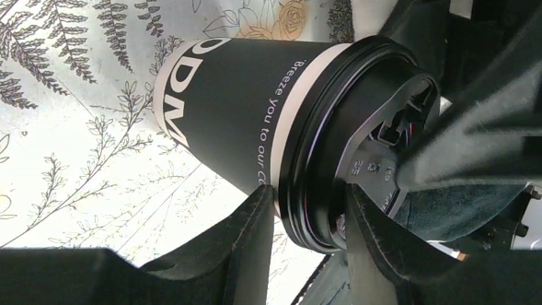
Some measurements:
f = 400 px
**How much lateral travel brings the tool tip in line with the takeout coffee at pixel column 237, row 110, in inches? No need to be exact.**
left: 1

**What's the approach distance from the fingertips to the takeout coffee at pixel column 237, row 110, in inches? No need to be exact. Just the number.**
1

